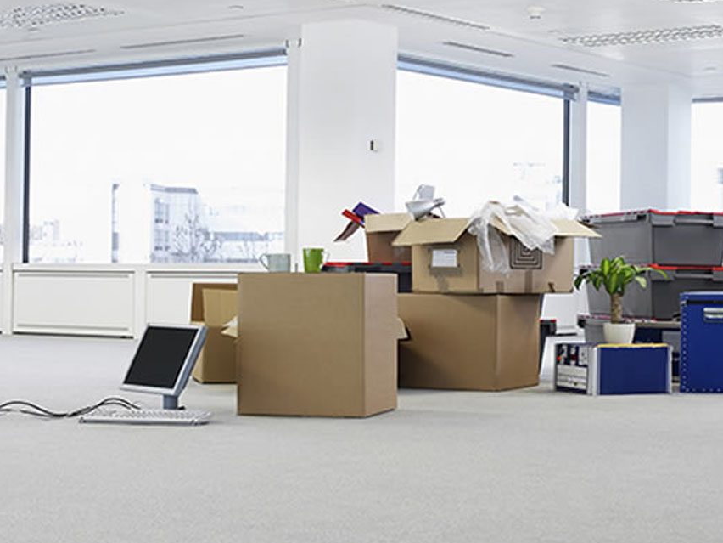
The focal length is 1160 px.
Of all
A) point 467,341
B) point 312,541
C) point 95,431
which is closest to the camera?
point 312,541

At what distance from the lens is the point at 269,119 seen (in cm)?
922

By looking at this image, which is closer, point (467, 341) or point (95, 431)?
point (95, 431)

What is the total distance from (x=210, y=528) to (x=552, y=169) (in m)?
8.52

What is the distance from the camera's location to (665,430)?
157 inches

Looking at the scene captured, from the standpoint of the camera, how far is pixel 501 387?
532cm

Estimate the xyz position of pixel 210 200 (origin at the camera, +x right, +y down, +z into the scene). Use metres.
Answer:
(-1.24, -0.58, 9.54)

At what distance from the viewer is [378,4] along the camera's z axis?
7678 mm

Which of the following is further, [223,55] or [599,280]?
[223,55]

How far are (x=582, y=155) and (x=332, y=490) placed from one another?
26.7ft

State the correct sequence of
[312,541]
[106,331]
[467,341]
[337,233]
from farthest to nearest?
[106,331] > [337,233] > [467,341] > [312,541]

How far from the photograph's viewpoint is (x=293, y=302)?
4266mm

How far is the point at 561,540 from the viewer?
2364mm

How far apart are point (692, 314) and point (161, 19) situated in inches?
184

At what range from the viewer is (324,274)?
4.28m

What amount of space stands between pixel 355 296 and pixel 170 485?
1423 mm

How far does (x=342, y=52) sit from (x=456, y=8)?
0.91m

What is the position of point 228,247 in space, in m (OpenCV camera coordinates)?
(-1.07, -0.19, 9.38)

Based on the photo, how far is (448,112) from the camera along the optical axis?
31.9ft

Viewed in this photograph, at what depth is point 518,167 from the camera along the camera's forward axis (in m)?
10.3

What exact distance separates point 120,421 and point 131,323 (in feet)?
18.4

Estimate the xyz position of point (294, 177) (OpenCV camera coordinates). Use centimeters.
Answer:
(-51, -72, 885)
